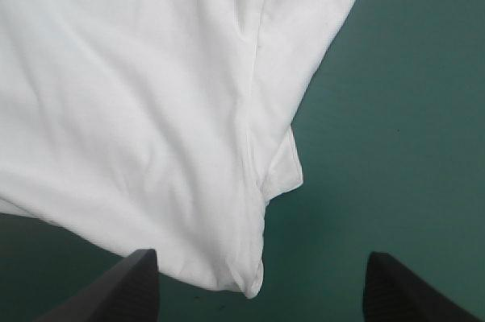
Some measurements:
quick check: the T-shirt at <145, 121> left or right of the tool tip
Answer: Left.
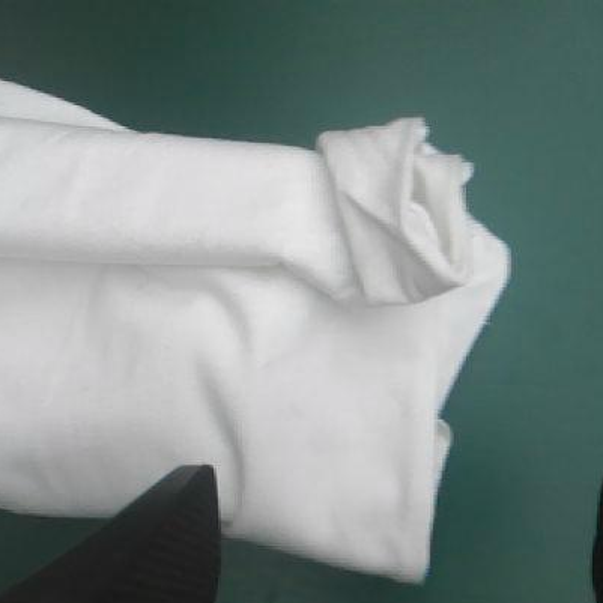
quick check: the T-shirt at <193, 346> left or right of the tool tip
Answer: Left.
